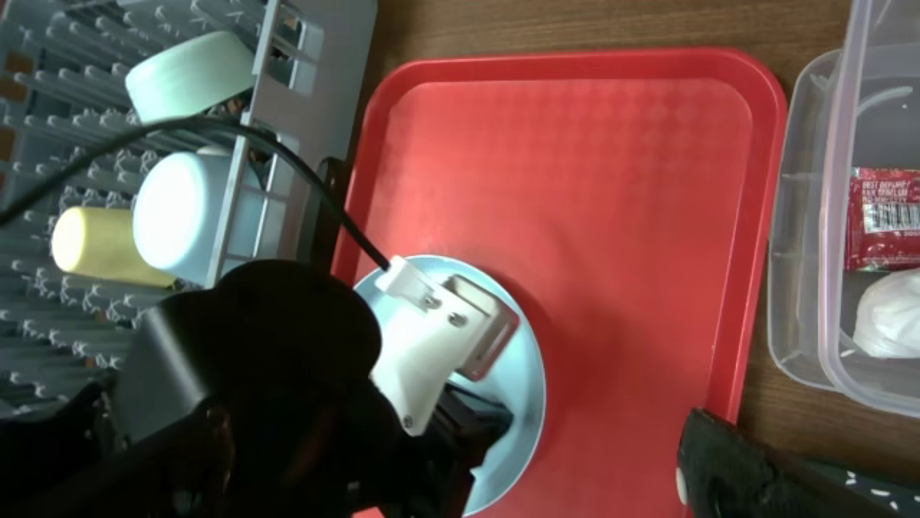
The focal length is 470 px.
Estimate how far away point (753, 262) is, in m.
0.260
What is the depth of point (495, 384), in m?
0.324
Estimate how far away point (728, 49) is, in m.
0.284
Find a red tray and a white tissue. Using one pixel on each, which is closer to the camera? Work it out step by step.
Red tray: pixel (569, 170), depth: about 32.6 cm
White tissue: pixel (886, 337), depth: about 21.7 cm
Compare the depths: 21.7 < 32.6
Closer to the camera: white tissue
